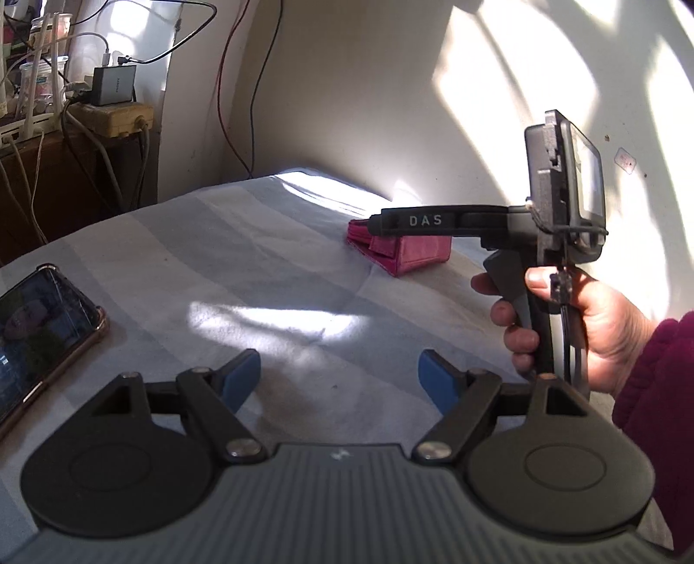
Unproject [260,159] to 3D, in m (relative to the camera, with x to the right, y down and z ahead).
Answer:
(-0.121, -0.185, 0.471)

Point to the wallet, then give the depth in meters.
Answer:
[417,256], 0.274 meters

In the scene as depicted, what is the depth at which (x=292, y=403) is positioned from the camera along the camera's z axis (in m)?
0.146

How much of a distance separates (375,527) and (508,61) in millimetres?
431

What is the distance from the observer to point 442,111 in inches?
13.73

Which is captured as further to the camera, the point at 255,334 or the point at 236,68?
the point at 236,68

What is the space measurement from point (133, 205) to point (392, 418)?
0.431 m

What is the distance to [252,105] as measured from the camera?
433 mm

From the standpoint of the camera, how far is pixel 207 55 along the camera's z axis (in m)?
0.348

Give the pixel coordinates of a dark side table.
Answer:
(65,174)

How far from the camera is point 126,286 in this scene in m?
0.168

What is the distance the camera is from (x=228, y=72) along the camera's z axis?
15.63 inches

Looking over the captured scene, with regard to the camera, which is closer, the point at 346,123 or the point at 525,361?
the point at 525,361

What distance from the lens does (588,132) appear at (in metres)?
0.275

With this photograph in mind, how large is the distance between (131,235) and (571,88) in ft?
1.567

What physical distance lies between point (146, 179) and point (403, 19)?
41.1 cm

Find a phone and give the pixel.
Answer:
(35, 339)

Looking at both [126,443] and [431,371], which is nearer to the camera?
[126,443]

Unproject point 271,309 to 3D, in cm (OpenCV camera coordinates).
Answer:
(-4.1, 1.9, 19.5)

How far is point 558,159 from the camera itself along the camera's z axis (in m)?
0.136
